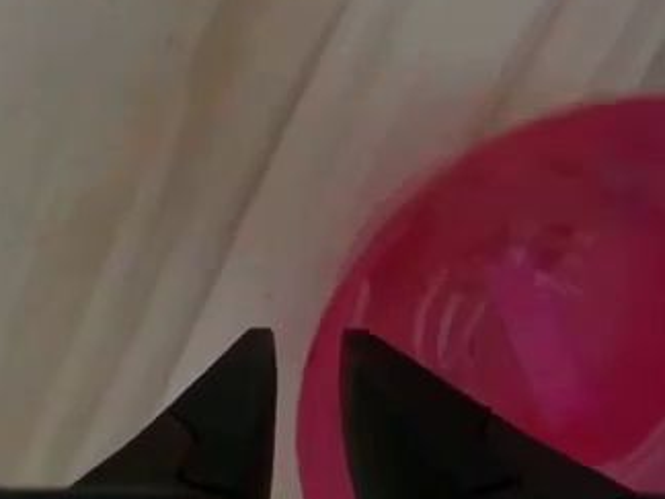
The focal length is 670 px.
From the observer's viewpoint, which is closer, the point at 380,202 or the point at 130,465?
the point at 130,465

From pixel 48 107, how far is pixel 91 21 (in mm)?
21

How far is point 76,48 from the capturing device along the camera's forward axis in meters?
0.14

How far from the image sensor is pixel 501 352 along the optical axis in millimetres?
166

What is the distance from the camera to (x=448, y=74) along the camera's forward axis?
0.485ft

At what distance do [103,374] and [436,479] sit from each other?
4.39 inches

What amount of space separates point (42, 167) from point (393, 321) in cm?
8.9

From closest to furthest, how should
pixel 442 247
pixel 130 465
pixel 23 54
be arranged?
pixel 130 465, pixel 23 54, pixel 442 247

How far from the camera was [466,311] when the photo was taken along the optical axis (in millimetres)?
162

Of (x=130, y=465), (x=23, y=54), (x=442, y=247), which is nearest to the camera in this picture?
(x=130, y=465)

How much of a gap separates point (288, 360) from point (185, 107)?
6.4 centimetres

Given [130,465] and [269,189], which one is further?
[269,189]

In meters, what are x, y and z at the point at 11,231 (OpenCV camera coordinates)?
(-0.074, -0.004, 0.146)

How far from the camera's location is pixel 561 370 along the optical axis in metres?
0.17

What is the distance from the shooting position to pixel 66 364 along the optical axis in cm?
15.6

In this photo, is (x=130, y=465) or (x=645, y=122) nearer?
(x=130, y=465)

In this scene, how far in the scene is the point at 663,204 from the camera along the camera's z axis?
161 mm

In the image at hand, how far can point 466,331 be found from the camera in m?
0.16

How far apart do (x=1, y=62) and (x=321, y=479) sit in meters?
0.12

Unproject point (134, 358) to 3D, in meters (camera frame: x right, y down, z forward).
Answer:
(-0.048, 0.026, 0.157)

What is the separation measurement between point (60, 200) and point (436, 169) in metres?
0.09

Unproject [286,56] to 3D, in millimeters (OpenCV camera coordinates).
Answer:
(-10, -42, 143)

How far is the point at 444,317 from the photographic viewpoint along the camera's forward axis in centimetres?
16.2
